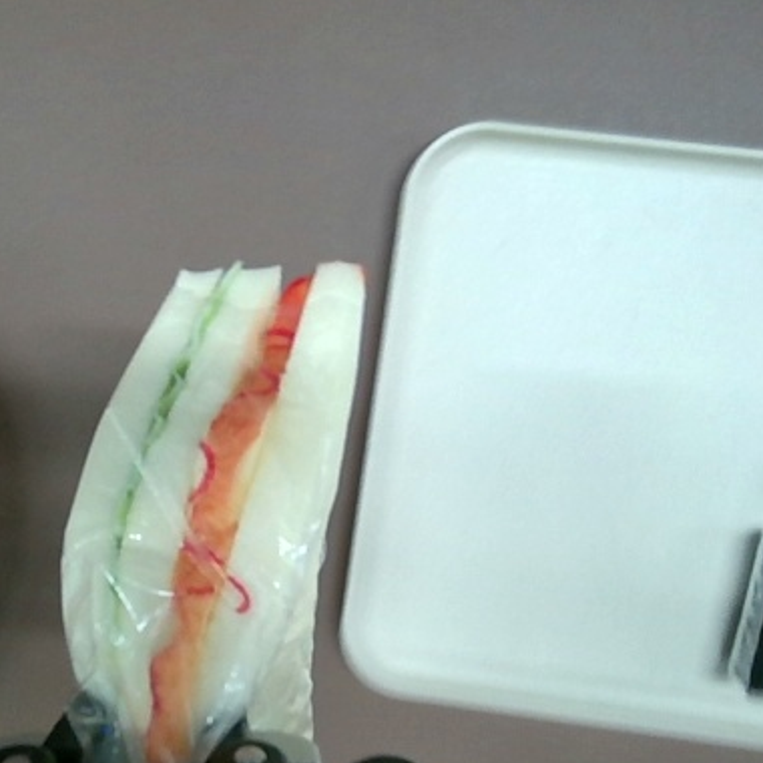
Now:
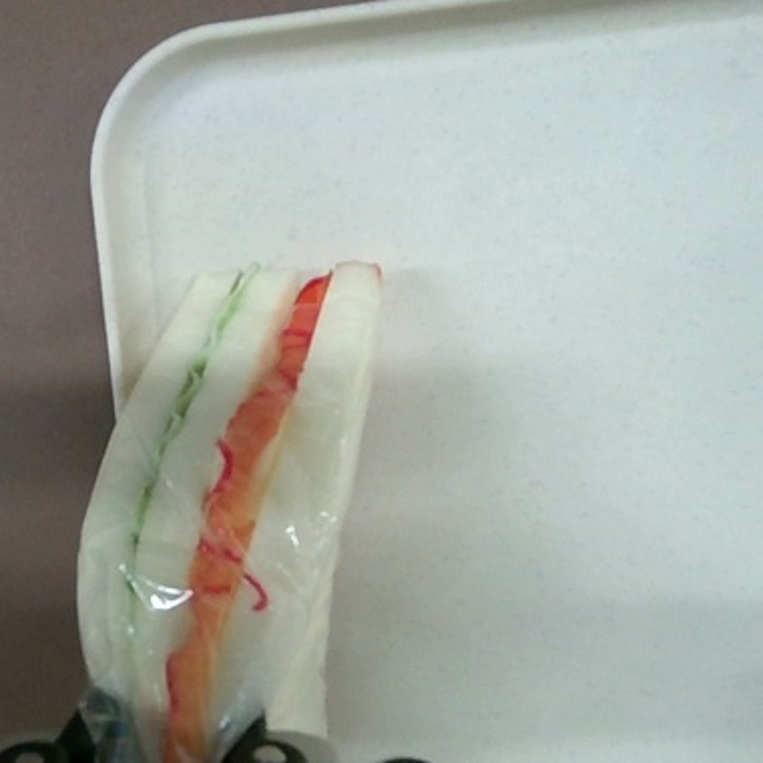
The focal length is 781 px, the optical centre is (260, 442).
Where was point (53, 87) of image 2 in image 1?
[378, 128]
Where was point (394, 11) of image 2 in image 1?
[591, 135]
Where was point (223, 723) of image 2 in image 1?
moved
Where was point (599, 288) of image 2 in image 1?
[666, 309]
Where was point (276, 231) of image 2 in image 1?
[494, 242]
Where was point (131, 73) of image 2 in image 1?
[435, 133]
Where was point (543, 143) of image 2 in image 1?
[653, 224]
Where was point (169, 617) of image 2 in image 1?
moved
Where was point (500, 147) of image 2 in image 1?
[630, 221]
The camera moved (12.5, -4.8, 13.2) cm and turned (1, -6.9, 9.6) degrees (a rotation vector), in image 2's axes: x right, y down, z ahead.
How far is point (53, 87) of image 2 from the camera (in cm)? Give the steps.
Same point in image 1: (378, 128)
Lens distortion: small
With the camera's turn undone = (378, 128) rotated by (-1, 6.9, -9.6) degrees = (420, 114)
Parallax in x = 420 − 53 = 367 px
Pixels from centre = 420 − 260 = 160 px
Depth = (focal length × move right − pixels from centre × move ahead) / parallax = (781 × 12.5 − 160 × 13.2) / 367 = (9762.5 − 2112) / 367 = 7650.5 / 367 = 20.8 cm
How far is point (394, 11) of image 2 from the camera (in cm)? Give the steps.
Same point in image 1: (591, 135)
Lens distortion: small
With the camera's turn undone = (591, 135) rotated by (-1, 6.9, -9.6) degrees = (646, 72)
Parallax in x = 646 − 394 = 252 px
Pixels from centre = 646 − 260 = 386 px
Depth = (focal length × move right − pixels from centre × move ahead) / parallax = (781 × 12.5 − 386 × 13.2) / 252 = (9762.5 − 5095.2) / 252 = 4667.3 / 252 = 18.5 cm
